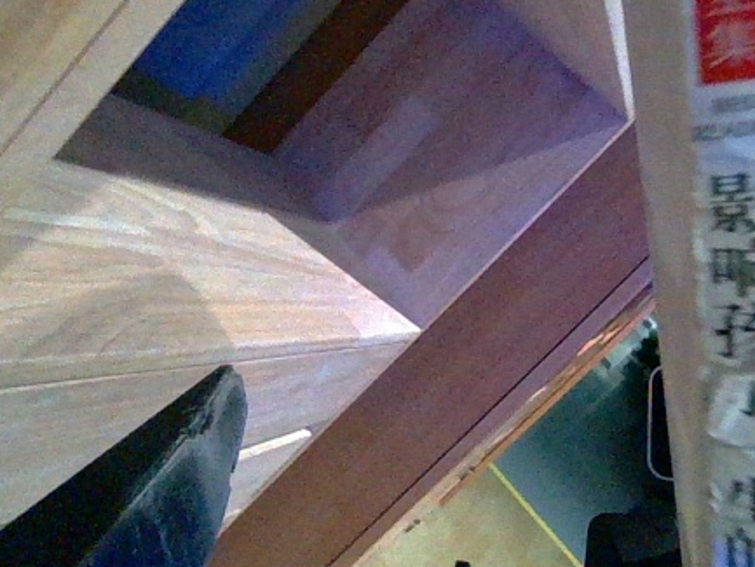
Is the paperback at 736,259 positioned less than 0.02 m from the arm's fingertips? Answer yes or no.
No
